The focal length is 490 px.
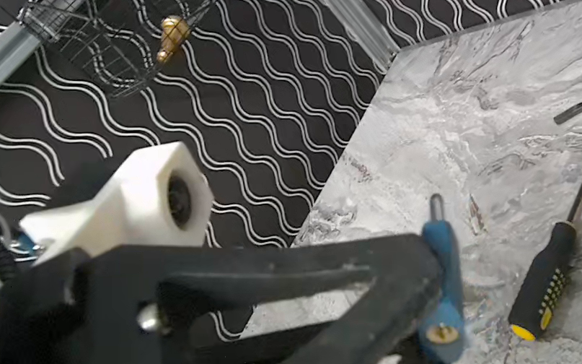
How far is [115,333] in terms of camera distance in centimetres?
10.9

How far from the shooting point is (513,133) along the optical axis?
0.484m

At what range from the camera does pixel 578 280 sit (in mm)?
344

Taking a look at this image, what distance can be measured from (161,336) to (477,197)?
0.423 metres

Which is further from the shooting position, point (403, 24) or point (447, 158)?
point (403, 24)

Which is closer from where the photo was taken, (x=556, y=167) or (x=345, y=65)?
(x=556, y=167)

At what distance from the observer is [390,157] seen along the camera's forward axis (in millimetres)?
634

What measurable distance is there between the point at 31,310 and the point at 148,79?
22.59 inches

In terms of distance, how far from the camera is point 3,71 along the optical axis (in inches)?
21.78

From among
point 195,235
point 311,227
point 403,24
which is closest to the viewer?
point 195,235

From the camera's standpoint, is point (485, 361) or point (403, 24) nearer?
point (485, 361)

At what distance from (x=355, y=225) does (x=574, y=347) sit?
31.2 cm

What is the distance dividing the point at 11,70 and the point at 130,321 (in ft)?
1.738

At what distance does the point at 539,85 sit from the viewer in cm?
49.6

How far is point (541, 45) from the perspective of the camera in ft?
1.733

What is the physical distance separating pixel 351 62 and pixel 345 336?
0.772m

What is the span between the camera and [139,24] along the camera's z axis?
0.650 metres

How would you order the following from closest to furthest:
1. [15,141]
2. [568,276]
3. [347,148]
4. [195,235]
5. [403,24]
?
[195,235], [568,276], [15,141], [347,148], [403,24]

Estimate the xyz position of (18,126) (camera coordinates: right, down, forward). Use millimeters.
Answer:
(-287, -60, 589)

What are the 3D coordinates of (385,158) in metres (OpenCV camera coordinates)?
(0.130, -0.031, 0.641)

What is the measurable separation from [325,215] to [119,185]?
1.653 feet

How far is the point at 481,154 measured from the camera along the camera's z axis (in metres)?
0.506

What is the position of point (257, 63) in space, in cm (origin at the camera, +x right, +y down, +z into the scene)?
(-4.6, -16.9, 74.2)
